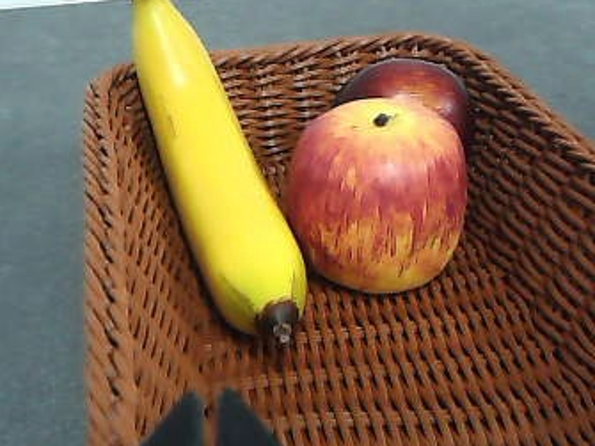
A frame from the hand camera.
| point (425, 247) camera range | 12.2 inches |
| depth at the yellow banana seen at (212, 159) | 12.9 inches |
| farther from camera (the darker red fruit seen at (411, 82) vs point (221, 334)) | the darker red fruit seen at (411, 82) |
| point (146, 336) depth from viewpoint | 9.9 inches |
